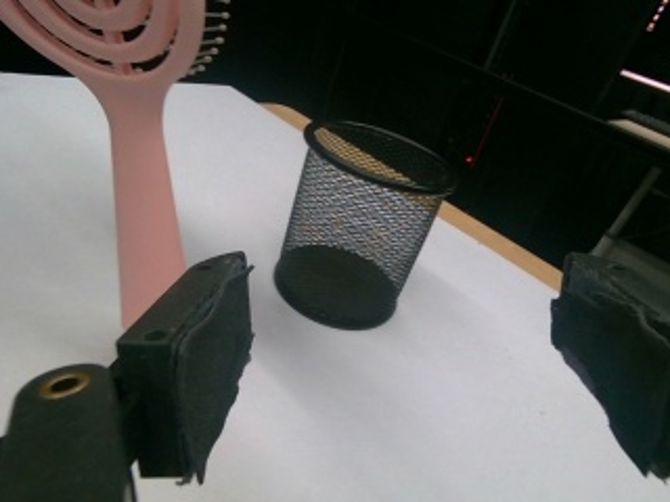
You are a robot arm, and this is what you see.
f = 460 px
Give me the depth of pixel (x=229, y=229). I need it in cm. Looks like 32.5 centimeters.
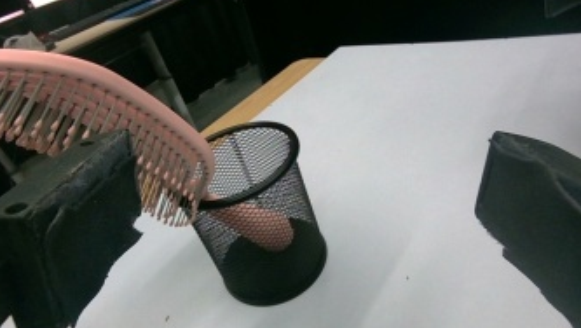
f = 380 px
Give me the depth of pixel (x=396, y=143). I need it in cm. Looks like 38.1 centimeters.
